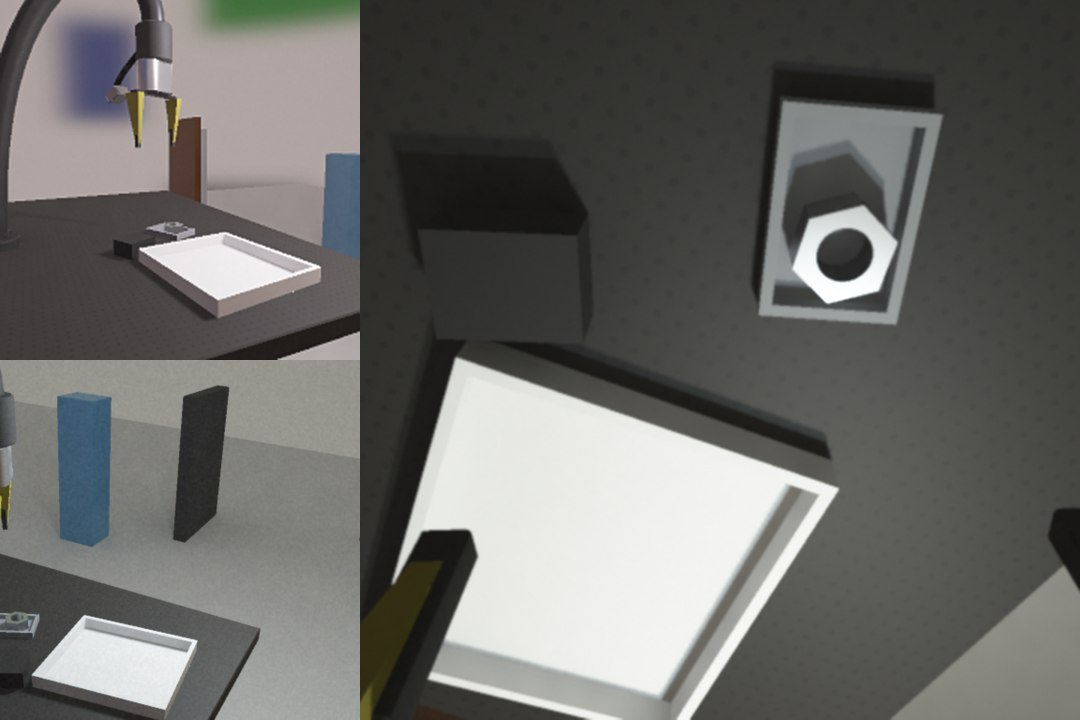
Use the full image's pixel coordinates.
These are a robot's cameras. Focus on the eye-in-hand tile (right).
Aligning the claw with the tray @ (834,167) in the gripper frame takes 4.1 cm to the right and 2.4 cm up.
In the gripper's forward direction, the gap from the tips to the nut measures 18.4 cm.
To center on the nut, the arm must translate right.
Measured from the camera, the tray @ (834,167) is 29.5 cm away.
